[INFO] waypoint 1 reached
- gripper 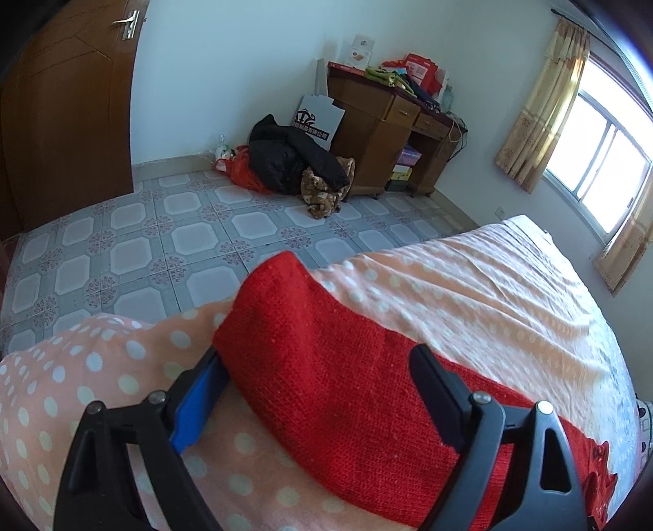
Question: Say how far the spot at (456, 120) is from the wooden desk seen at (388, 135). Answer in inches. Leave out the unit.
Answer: 32.1

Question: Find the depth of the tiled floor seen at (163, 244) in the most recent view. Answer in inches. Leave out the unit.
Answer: 34.2

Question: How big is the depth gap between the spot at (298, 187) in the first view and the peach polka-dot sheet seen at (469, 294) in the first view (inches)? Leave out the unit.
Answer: 43.4

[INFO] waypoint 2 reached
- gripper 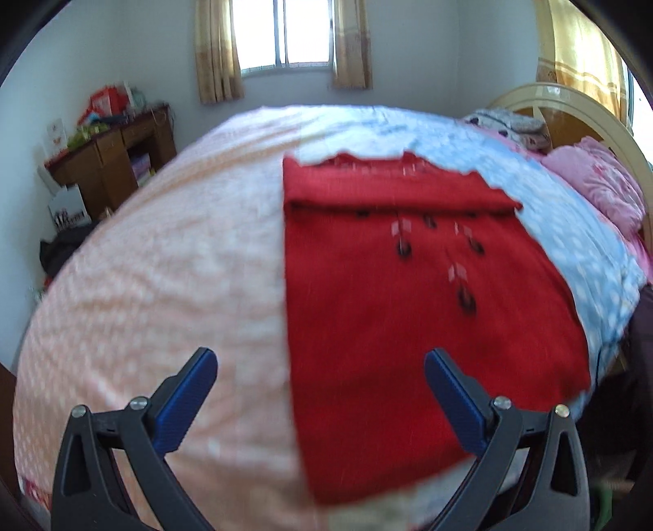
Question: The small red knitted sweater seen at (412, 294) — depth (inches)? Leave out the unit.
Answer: 8.2

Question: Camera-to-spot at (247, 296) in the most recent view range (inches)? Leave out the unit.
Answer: 8.4

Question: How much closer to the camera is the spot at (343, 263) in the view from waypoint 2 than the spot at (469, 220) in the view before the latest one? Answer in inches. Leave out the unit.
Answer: 61.4

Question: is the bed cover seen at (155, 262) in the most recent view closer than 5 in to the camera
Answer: nope

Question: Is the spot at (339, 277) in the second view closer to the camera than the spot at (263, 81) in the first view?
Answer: yep

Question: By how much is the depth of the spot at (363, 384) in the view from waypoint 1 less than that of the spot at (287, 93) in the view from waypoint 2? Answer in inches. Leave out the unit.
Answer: 62.2

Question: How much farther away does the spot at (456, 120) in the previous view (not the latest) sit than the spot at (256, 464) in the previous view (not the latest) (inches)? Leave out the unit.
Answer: 53.1

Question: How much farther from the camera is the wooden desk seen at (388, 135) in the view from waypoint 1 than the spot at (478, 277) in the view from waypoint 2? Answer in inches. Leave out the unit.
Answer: 39.0

